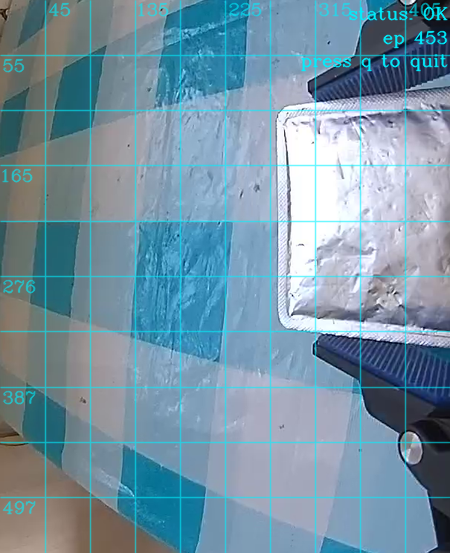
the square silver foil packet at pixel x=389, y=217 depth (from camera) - 10.6 centimeters
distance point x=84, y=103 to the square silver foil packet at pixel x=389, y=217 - 22.0 centimeters
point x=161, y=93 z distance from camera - 21.1 centimeters
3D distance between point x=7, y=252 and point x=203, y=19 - 22.6 centimeters
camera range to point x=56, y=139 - 27.8 centimeters
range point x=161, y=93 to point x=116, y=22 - 8.1 centimeters
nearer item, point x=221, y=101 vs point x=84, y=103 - point x=221, y=101
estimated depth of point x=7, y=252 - 31.8 centimeters
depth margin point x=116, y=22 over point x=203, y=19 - 5.0 centimeters
